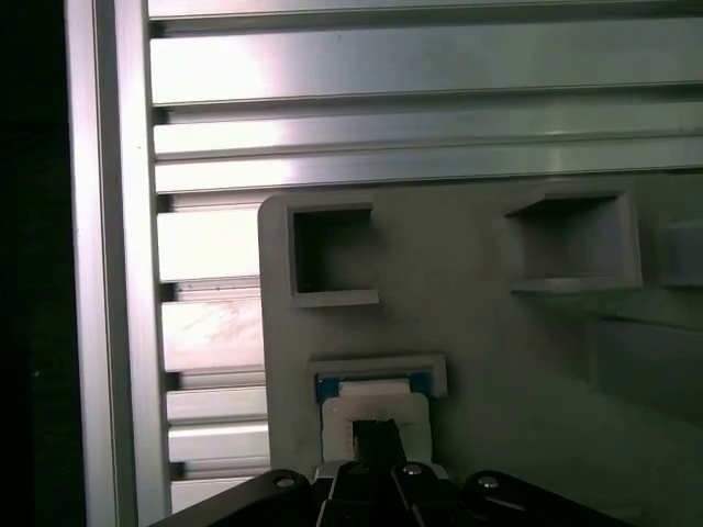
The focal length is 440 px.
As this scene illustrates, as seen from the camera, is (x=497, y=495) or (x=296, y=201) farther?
(x=296, y=201)

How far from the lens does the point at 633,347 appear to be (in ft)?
0.538

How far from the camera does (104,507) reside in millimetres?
190

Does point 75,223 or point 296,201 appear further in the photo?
point 75,223

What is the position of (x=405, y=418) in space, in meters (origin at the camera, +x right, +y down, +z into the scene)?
(0.022, 0.060, 0.172)

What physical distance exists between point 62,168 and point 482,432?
1.155m

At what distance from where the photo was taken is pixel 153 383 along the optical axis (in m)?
0.193

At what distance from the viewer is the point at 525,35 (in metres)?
0.200

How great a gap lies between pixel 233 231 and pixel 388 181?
0.073m

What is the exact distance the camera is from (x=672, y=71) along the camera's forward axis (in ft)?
0.660

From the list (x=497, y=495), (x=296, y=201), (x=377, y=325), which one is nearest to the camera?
(x=497, y=495)

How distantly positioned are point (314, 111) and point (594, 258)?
13.5 centimetres

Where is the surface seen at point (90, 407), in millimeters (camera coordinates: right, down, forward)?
(-115, 62, 191)

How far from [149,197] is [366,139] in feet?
0.331

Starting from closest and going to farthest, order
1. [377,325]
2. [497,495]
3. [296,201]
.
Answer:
1. [497,495]
2. [296,201]
3. [377,325]

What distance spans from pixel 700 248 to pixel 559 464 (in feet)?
0.352

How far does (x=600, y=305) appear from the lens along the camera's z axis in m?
0.192

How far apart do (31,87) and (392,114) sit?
1169 mm

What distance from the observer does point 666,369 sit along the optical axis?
0.486 ft

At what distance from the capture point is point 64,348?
1.016 m

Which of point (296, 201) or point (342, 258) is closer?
point (296, 201)

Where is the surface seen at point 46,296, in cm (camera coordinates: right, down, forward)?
(-71.5, 6.9, 101.9)

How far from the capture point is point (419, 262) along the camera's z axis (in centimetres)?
19.1
